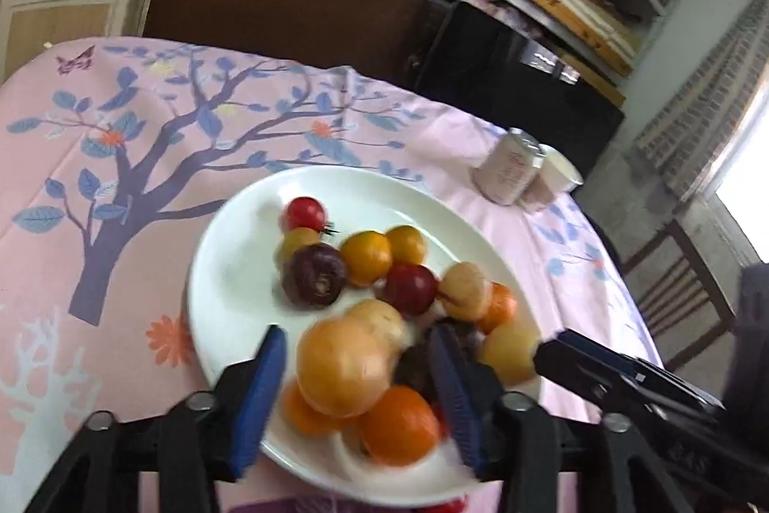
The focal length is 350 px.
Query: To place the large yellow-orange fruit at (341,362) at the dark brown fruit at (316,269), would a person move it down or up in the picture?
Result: up
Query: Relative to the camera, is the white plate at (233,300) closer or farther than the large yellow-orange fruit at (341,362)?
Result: farther
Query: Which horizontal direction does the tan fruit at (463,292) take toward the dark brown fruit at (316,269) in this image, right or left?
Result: left
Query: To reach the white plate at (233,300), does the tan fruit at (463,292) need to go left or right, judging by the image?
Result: left
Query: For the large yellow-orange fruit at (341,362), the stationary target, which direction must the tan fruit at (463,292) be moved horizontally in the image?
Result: left
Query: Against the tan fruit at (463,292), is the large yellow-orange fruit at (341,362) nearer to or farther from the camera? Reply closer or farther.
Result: closer
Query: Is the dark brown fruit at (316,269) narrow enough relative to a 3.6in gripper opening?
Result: yes
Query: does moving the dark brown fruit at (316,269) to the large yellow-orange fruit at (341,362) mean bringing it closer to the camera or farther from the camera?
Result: closer
